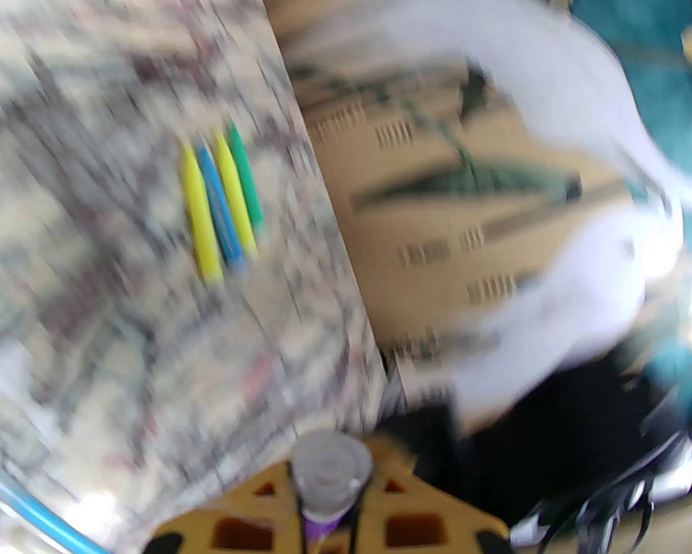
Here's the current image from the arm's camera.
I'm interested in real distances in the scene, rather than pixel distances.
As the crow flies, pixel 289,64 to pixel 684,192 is 67.4 cm.
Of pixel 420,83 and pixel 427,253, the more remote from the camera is pixel 427,253.
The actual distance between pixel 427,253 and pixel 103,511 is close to 58.3 cm.
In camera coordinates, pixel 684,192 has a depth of 53.3 cm.
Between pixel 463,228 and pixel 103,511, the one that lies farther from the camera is pixel 463,228.
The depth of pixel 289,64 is 63.6 cm.
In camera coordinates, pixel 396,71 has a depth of 60.3 cm.
